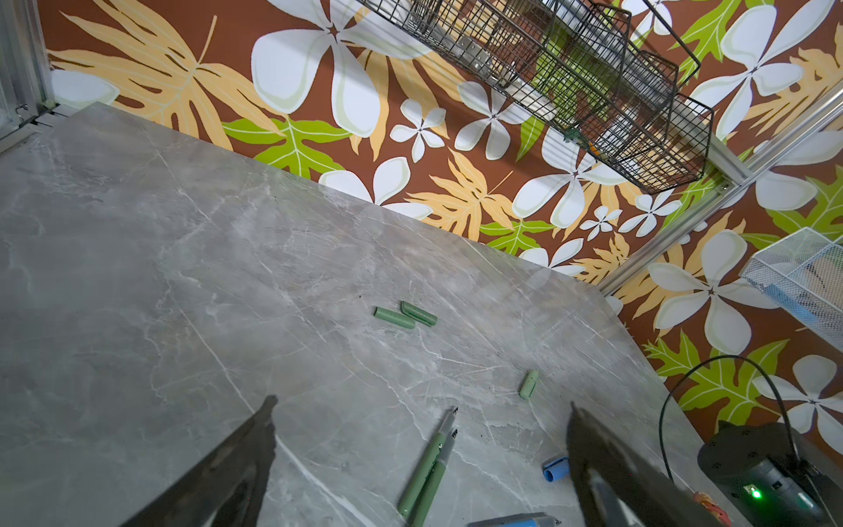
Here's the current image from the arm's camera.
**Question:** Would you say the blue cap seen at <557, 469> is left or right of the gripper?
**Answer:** right

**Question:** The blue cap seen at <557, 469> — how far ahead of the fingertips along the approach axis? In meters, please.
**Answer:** 0.157 m

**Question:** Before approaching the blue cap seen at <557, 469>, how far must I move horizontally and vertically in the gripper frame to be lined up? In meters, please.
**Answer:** right by 0.175 m, down by 0.295 m

